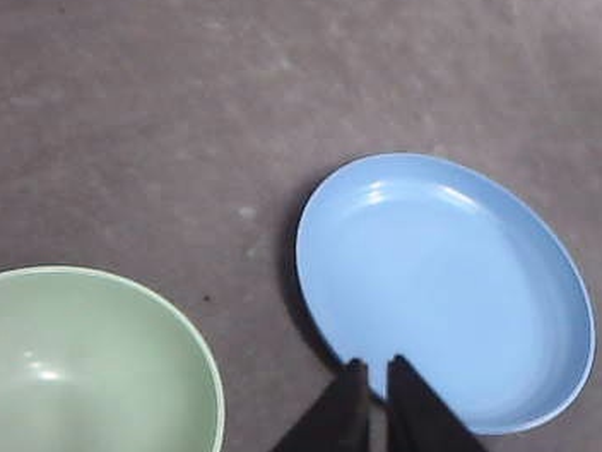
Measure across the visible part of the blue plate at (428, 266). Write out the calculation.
Actual size ≈ 19.9 cm
Opposite edges: (327, 180), (563, 406)
Size in the image = √((563 − 327)² + (406 − 180)²) = 327 px
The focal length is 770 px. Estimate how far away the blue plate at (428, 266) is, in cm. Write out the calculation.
Distance from the camera = focal length × actual size / size in the image = 770 × 19.9 / 327 = 46.9 cm
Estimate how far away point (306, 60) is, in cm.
60.5
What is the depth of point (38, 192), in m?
0.440
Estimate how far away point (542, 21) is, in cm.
78.2
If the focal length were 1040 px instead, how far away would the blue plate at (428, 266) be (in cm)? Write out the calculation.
Distance from the camera = focal length × actual size / size in the image = 1040 × 19.9 / 327 = 63.3 cm
